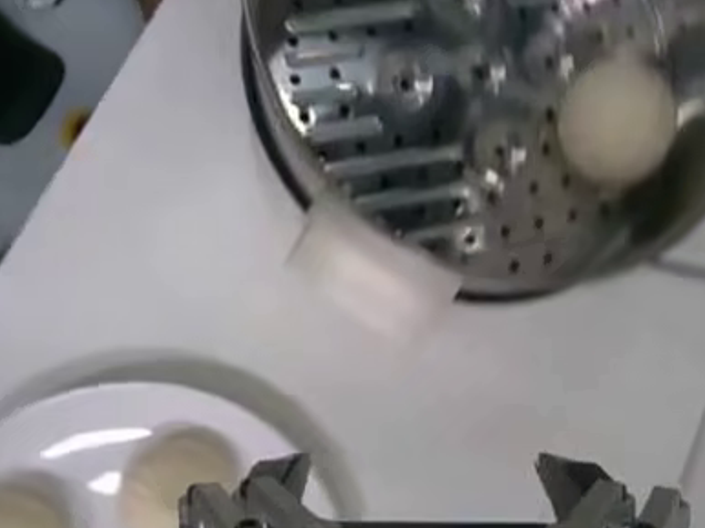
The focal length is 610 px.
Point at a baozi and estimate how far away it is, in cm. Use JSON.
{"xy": [616, 112], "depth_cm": 36.1}
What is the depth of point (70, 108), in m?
0.94
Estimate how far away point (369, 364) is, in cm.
49.8
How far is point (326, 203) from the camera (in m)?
0.29
